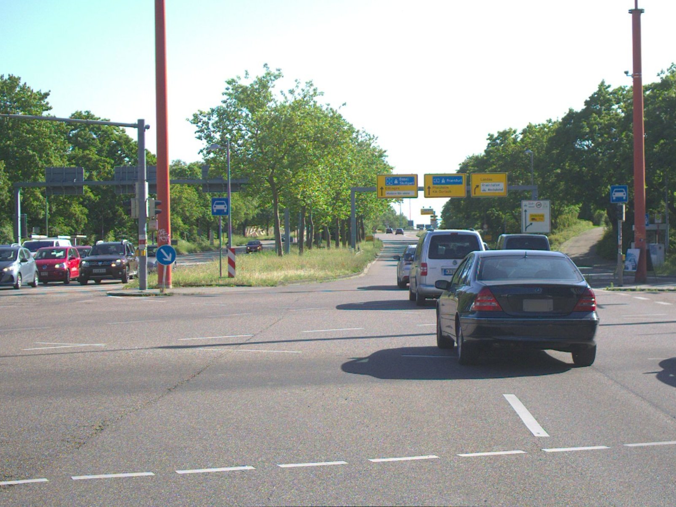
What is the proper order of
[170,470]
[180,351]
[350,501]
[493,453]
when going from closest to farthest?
[350,501] < [170,470] < [493,453] < [180,351]

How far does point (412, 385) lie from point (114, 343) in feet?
24.3

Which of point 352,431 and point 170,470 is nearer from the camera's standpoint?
point 170,470

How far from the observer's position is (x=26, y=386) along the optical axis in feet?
50.8

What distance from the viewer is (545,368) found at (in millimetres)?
17387

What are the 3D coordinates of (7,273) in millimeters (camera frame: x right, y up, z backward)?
(-11368, -671, -49920)

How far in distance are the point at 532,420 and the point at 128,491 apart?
177 inches

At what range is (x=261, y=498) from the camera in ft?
29.1

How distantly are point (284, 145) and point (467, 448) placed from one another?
6860cm

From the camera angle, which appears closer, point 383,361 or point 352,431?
point 352,431

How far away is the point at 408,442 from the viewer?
36.8ft

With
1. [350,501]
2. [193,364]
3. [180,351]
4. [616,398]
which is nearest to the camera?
[350,501]

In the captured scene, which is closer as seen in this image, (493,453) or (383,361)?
(493,453)

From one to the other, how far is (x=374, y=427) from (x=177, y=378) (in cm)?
462

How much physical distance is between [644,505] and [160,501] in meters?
2.93

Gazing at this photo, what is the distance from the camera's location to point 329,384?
51.3ft

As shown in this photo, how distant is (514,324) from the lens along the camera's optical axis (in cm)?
1659

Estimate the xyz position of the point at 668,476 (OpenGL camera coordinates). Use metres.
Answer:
(2.23, -1.50, -9.76)

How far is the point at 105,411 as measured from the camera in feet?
43.4

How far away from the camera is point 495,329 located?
16.7 m

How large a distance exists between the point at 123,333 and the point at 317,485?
49.4 ft

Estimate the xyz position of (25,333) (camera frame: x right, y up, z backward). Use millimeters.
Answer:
(-5052, -1295, -23473)

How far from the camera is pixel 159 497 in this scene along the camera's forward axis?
9016 millimetres
